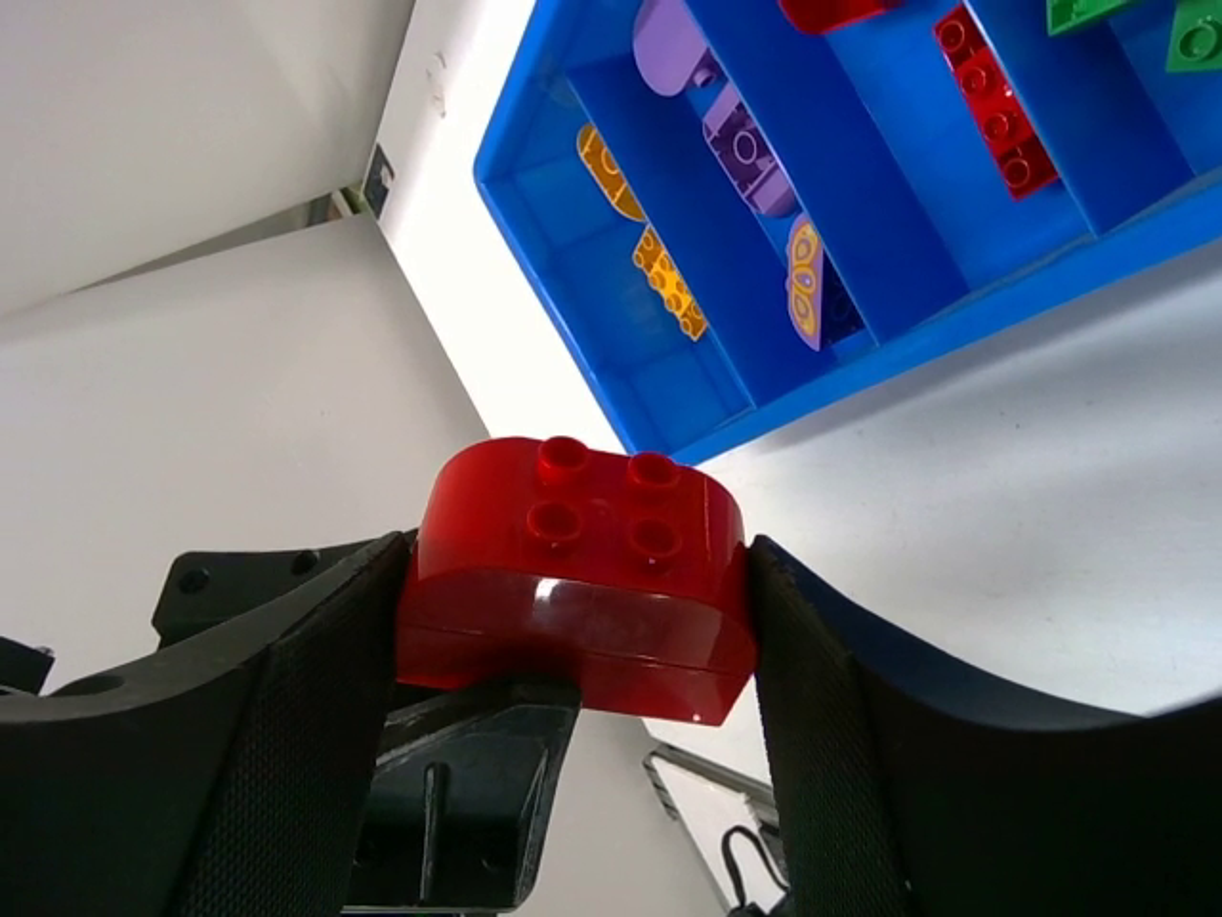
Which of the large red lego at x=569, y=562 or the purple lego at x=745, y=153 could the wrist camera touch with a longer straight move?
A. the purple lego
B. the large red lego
A. the purple lego
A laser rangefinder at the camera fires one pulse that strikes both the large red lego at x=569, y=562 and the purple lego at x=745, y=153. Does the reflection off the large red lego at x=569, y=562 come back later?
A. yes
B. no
B. no
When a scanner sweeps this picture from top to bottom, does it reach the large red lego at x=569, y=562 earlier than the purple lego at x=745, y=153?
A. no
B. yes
A. no
